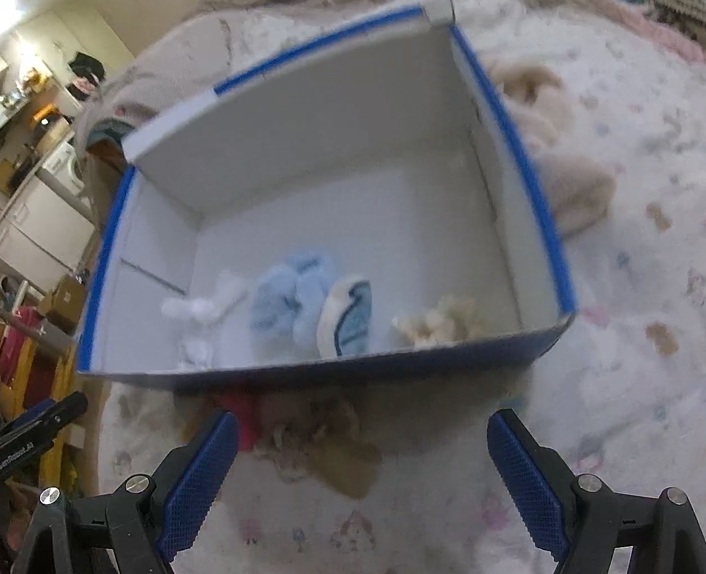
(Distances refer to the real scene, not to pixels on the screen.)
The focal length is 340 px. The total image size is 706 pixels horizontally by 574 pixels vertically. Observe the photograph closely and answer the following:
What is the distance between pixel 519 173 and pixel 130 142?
38.0cm

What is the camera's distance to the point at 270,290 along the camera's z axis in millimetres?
246

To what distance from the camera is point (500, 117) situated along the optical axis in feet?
0.481

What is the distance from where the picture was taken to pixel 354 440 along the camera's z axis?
0.717 ft

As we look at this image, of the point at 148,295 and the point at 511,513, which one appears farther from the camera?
the point at 148,295

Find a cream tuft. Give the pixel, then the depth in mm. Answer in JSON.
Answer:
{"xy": [437, 322], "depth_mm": 213}

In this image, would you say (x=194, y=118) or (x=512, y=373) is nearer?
(x=512, y=373)

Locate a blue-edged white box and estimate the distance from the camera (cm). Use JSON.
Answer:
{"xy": [552, 245], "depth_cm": 11.6}

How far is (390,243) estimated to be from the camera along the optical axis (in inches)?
10.96

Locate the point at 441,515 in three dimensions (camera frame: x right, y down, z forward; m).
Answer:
(0.054, 0.139, 0.172)

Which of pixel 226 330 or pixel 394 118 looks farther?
pixel 226 330

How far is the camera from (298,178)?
13.81 inches

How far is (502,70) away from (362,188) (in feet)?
0.744

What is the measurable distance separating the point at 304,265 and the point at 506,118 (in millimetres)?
176

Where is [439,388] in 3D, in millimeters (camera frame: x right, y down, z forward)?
(59, 68, 221)

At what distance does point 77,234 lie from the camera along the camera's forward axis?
2.075 meters

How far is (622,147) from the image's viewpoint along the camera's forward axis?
0.253m

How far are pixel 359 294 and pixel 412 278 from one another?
0.052 metres

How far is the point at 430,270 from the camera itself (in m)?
0.256
